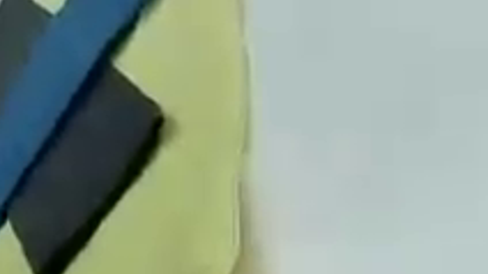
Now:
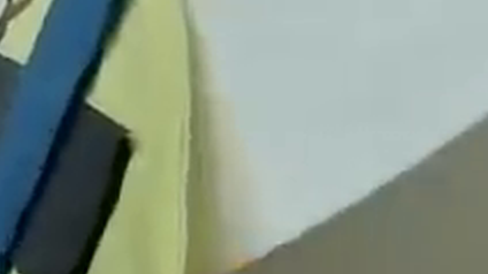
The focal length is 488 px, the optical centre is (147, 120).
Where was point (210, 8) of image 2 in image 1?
[290, 98]
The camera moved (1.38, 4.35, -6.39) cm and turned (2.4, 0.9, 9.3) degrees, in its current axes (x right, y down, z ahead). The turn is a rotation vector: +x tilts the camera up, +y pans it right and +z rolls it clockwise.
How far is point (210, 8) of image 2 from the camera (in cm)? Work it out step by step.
Match in image 1: (290, 98)
Lens distortion: too large to triangulate
Depth: about 21.8 cm
